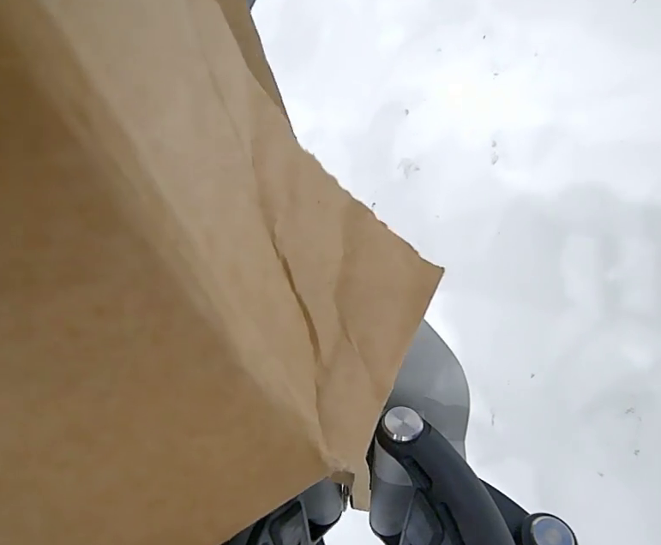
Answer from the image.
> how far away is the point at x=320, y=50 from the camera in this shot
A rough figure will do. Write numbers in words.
Thirty-eight centimetres.
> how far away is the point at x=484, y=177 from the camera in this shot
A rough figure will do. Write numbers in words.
Twenty-three centimetres.
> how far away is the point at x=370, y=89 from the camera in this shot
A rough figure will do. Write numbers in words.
Thirty-two centimetres.
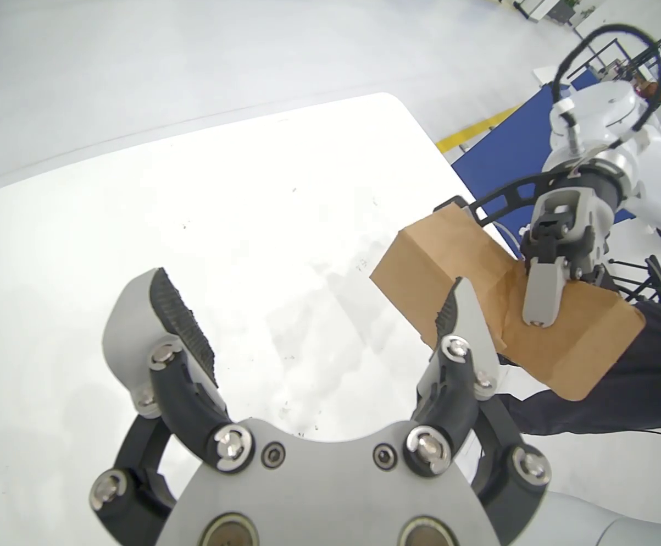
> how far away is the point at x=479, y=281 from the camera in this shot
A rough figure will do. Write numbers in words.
Twenty-two centimetres.
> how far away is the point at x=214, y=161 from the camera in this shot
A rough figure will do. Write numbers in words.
Thirty-eight centimetres.
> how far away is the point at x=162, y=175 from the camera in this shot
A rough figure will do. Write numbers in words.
Thirty-four centimetres.
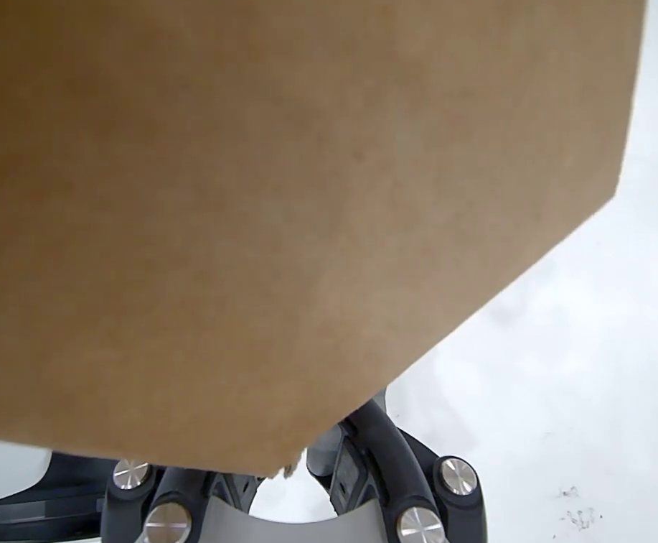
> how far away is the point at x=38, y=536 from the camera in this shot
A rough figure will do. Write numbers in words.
Fifty-one centimetres.
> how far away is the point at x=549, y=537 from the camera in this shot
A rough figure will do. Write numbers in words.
Nineteen centimetres.
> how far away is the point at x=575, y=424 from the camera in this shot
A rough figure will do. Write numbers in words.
Twenty-one centimetres.
